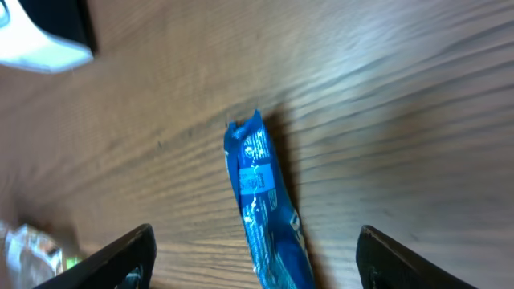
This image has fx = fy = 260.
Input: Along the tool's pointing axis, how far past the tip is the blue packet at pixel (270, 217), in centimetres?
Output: 6.7
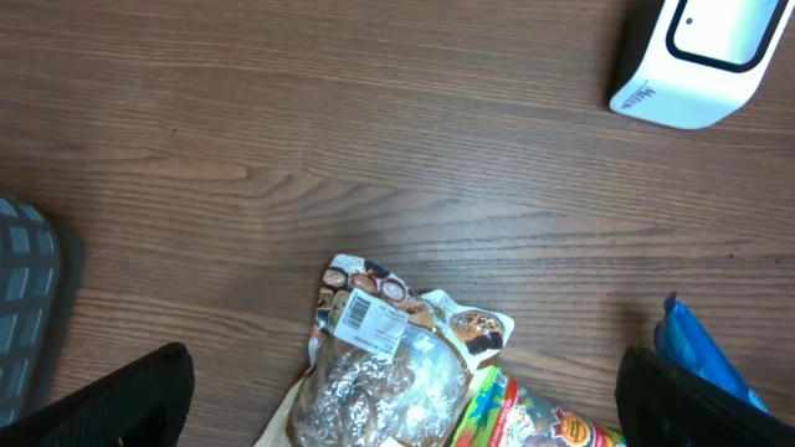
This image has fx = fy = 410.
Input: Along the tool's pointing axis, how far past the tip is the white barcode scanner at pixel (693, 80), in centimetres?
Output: 24.8
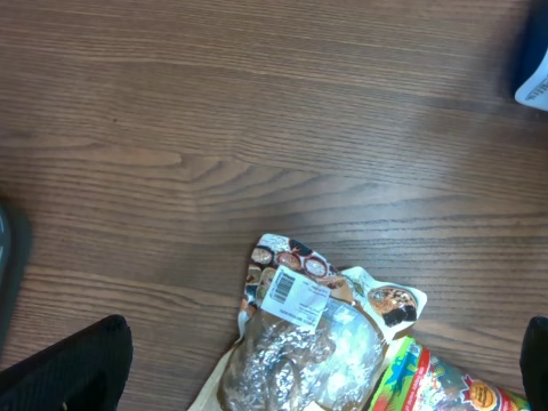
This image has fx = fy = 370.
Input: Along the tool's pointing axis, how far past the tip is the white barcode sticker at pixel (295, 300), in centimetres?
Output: 16.9
